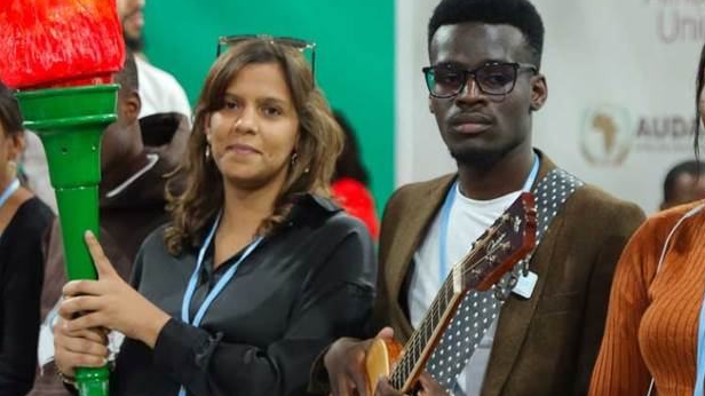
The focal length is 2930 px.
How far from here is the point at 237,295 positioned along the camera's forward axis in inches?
258

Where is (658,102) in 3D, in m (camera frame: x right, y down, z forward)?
(1.03, -0.32, 9.86)

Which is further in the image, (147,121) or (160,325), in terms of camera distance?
(147,121)

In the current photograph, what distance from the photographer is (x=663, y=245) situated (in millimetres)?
5191

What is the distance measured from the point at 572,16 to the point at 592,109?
331mm

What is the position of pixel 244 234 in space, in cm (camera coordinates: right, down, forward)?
(-25, 8, 683)

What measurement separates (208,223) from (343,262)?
488 mm

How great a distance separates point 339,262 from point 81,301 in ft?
2.08

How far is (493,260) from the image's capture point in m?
4.89

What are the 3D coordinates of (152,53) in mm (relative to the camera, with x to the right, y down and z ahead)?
(-874, -634, 12832)

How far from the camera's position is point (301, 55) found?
7.02 meters

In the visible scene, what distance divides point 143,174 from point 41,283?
2.07 feet

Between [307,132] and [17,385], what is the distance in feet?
4.54

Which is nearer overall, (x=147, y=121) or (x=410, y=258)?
(x=410, y=258)

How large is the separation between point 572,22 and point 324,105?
3.24 metres

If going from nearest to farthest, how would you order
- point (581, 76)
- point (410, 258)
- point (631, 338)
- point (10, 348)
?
point (631, 338) → point (410, 258) → point (10, 348) → point (581, 76)

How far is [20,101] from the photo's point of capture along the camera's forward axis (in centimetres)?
627

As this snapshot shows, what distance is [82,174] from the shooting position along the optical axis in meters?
6.26

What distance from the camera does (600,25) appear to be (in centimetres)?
1002

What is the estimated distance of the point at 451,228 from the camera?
628cm

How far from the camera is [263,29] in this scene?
40.8ft

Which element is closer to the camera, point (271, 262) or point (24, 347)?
point (271, 262)

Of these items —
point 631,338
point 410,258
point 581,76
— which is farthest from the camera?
point 581,76
